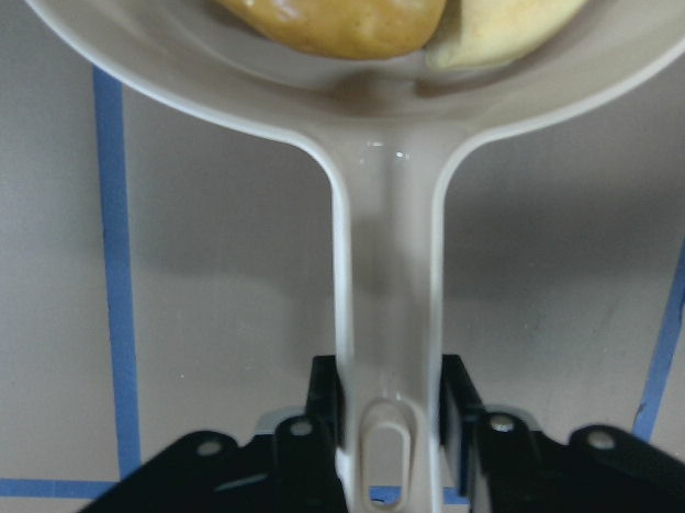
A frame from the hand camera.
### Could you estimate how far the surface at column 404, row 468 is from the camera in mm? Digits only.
153

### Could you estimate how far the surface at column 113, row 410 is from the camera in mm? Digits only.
224

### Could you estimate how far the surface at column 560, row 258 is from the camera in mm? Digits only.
213

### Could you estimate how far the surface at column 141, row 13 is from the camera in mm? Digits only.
158

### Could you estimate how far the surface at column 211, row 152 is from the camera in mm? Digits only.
194

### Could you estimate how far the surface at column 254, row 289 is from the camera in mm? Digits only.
211

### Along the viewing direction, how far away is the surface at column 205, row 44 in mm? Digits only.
171

